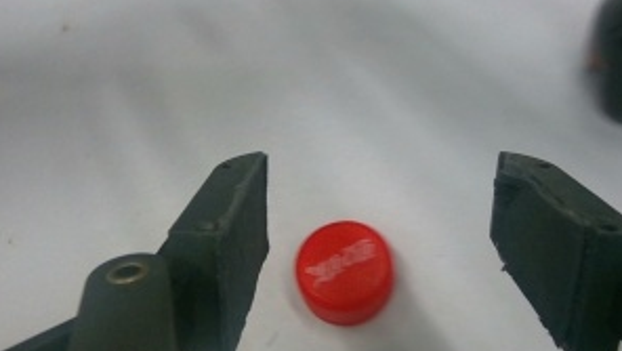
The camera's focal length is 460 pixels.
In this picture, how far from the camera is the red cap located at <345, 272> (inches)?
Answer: 5.3 in.
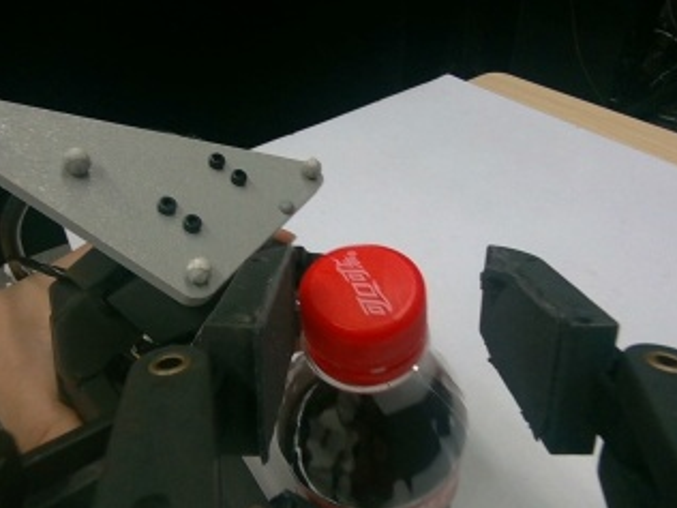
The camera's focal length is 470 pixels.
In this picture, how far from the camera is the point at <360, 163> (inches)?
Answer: 18.3 in.
